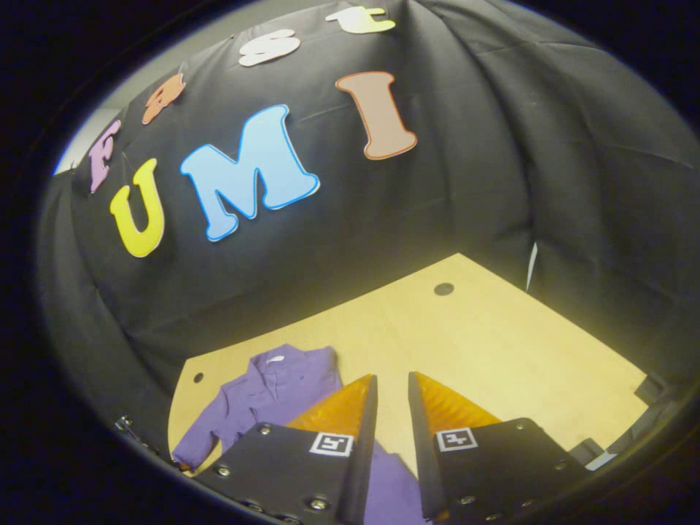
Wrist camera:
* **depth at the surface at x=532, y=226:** 53.6 cm
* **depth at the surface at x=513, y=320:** 37.7 cm
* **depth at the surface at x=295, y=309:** 70.4 cm
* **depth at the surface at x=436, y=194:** 63.4 cm
